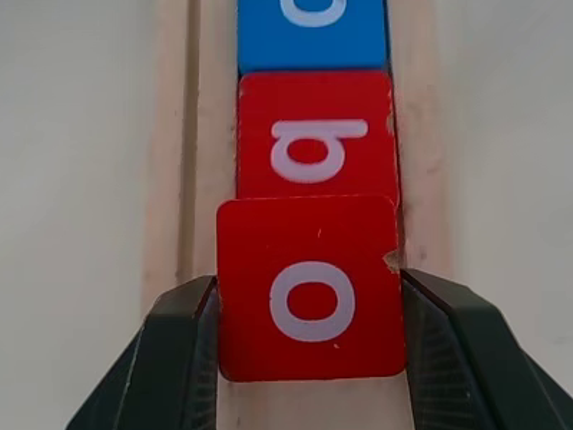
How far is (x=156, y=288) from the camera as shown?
11.9 cm

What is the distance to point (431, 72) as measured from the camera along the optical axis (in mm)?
129

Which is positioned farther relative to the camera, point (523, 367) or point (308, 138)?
point (308, 138)

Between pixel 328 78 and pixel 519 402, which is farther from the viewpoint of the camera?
pixel 328 78

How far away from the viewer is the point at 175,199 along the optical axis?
0.404 ft

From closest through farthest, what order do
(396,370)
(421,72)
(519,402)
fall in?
(519,402) < (396,370) < (421,72)

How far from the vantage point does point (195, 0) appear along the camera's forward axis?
133 millimetres

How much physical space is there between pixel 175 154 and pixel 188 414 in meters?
0.074

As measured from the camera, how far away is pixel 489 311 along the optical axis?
0.075 m

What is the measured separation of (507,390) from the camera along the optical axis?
0.206 ft

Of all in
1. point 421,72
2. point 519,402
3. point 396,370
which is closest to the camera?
point 519,402

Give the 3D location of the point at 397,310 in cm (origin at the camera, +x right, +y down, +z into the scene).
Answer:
(1.8, 1.6, 9.4)

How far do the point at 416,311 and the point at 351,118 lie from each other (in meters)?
0.043

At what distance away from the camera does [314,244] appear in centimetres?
9.7

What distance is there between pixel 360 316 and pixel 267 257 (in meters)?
0.019

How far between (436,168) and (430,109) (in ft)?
0.045

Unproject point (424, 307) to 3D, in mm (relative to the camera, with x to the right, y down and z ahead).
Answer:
(20, 14, 82)

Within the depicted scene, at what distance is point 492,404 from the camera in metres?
0.062

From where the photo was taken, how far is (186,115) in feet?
0.419

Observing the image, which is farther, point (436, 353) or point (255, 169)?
point (255, 169)

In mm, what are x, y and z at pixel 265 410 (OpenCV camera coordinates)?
(-4, 38, 108)
